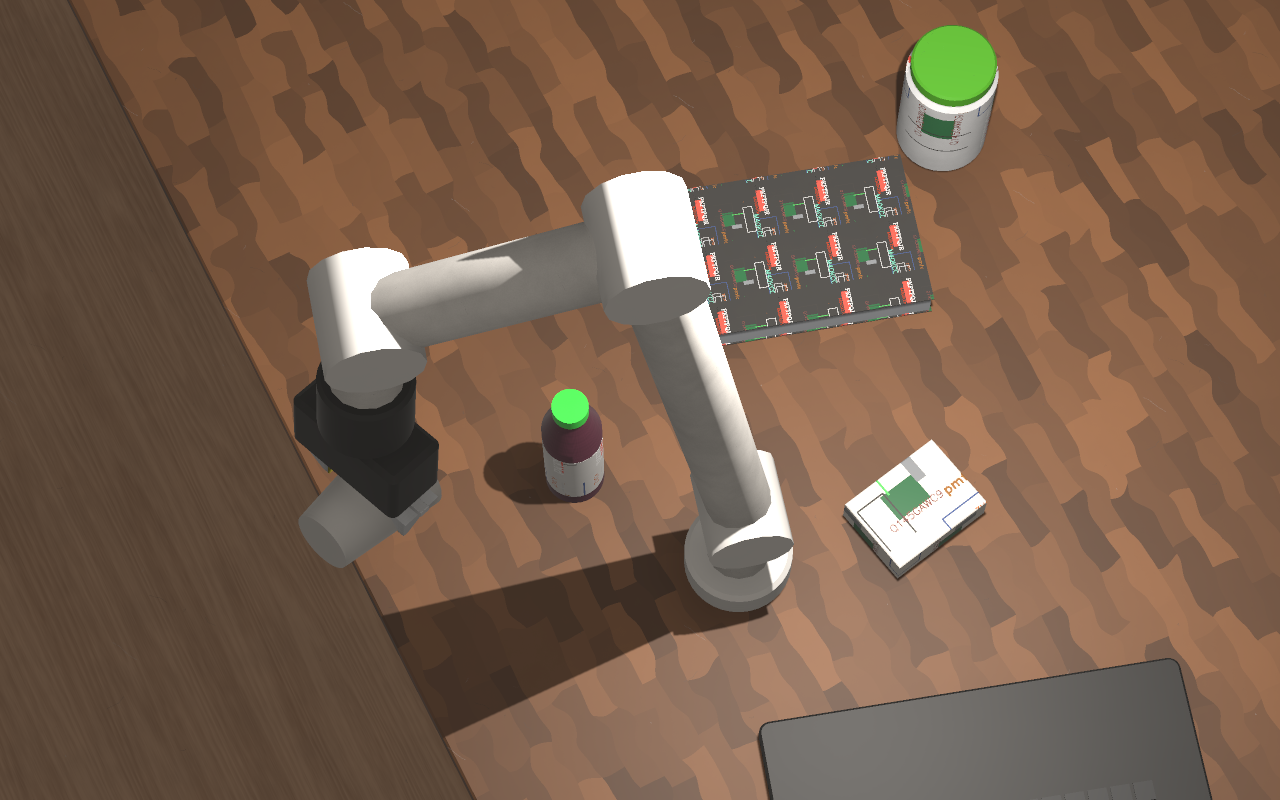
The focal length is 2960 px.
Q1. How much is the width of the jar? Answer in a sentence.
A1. My estimate is 0.08 m.

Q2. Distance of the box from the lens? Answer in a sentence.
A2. That's 2.48 m.

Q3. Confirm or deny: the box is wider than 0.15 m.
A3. No

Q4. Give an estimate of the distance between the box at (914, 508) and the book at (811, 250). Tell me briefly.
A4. ~0.25 m

